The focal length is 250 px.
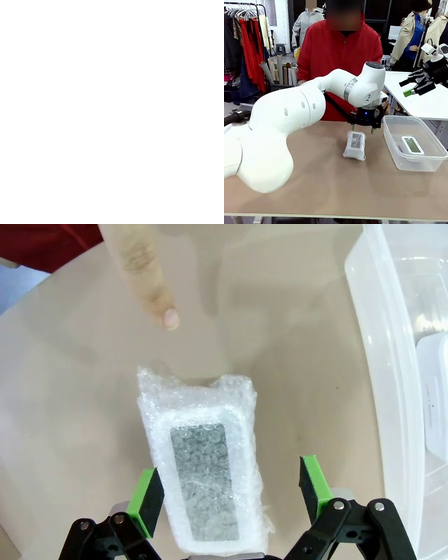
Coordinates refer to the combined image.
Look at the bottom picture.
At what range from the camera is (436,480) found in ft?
0.76

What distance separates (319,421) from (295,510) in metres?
0.10

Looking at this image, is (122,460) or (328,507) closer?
(328,507)

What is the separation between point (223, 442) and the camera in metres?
0.18

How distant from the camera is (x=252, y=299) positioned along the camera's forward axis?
0.705 ft

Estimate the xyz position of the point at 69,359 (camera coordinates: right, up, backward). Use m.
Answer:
(-0.166, 0.040, -0.232)

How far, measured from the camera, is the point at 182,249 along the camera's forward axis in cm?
20.9

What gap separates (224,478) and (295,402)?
0.10 m

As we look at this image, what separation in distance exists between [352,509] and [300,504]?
0.17 m

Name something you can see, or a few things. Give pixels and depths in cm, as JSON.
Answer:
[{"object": "wrapped clock", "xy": [200, 469], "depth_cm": 18.6}]

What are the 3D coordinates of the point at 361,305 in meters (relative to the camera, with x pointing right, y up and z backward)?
(0.122, 0.081, -0.197)

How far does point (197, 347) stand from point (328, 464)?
172mm

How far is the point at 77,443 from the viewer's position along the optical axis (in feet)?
0.81

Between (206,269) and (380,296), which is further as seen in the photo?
(206,269)

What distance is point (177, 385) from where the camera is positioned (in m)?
0.23

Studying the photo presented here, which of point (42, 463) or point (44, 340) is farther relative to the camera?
point (42, 463)

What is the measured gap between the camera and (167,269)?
21.3 cm

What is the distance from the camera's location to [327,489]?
0.10 meters
